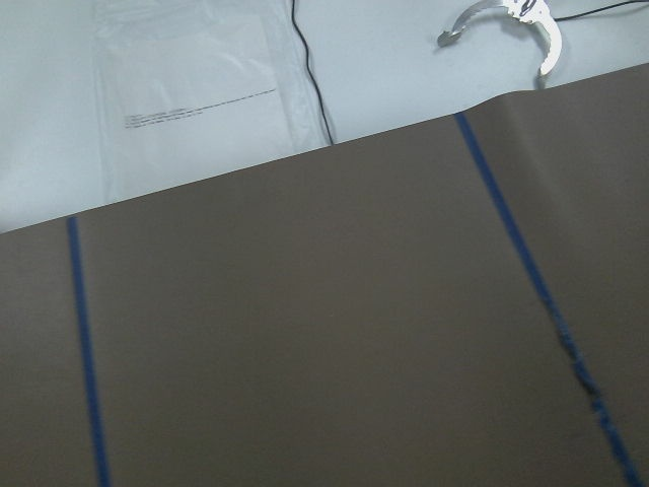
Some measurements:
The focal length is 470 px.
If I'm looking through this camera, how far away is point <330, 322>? 415 millimeters
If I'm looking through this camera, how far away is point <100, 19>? 692 millimeters
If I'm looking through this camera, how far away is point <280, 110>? 616 millimeters
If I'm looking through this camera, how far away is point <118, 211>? 467 millimeters
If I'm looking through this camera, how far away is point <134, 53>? 666 millimeters
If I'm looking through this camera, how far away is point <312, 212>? 451 millimeters
